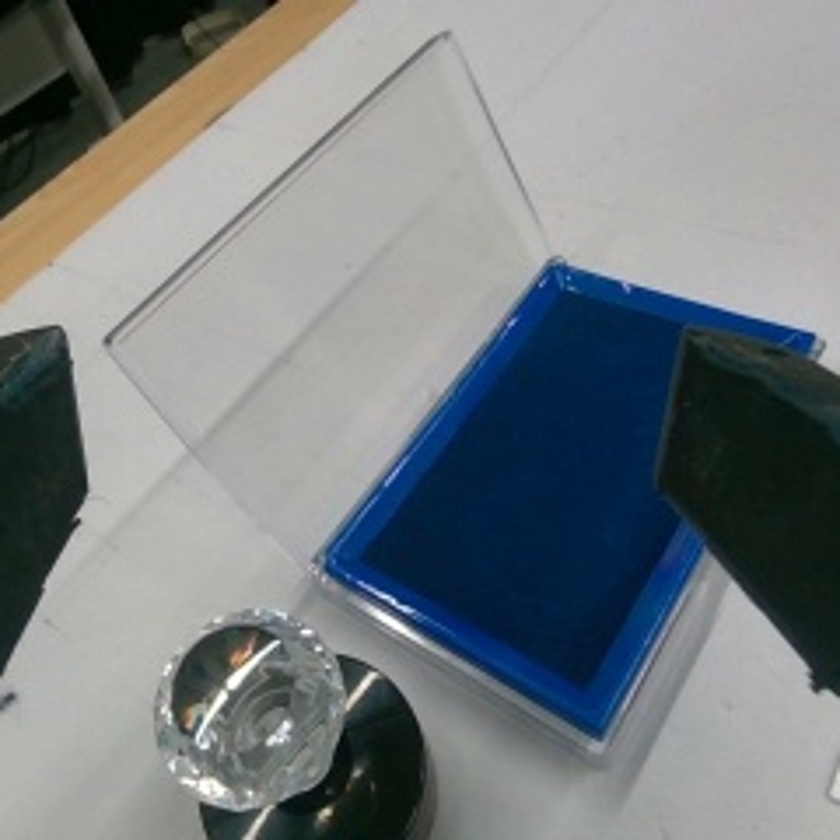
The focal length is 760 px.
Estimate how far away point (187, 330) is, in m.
0.18
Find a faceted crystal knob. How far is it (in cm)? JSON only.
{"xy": [253, 698], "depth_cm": 13.3}
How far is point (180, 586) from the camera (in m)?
0.23
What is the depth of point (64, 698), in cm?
21.8
